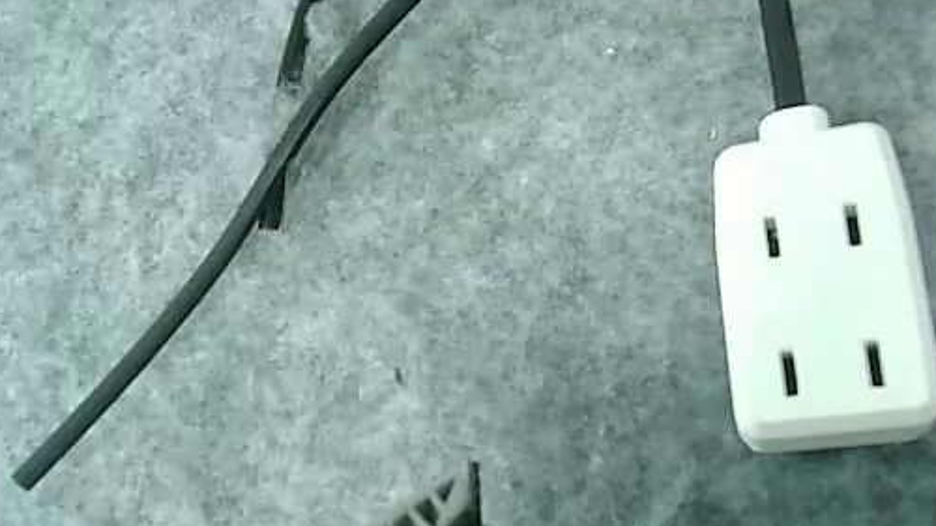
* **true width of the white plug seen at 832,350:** 3.0 centimetres
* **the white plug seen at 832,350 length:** 5.8 centimetres
